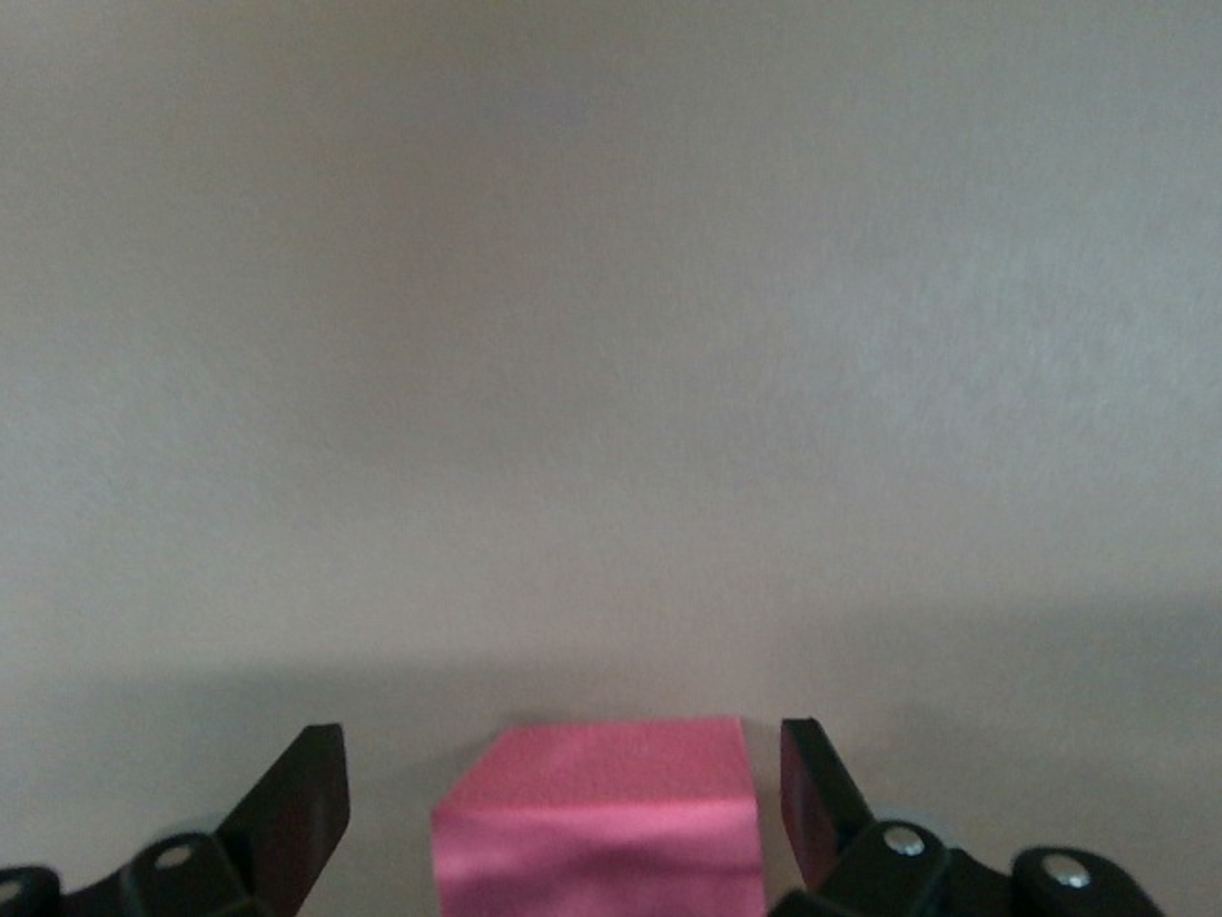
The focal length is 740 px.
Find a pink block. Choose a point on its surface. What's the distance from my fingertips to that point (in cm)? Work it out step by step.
Where the fingertips would meet: pixel (567, 730), depth ≈ 16.4 cm
Pink block: pixel (579, 820), depth ≈ 13.5 cm
Forward = object depth - fingertip depth = 13.5 - 16.4 = -2.9 cm
Right of the fingertips ≈ 0.4 cm
Down from the fingertips ≈ 0.6 cm
Total distance = sqrt(forward^2 + right^2 + down^2) = sqrt((-2.9)^2 + 0.4^2 + 0.6^2) = 3.0 cm
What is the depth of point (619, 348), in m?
0.20
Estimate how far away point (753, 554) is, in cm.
19.2
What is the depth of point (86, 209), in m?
0.22
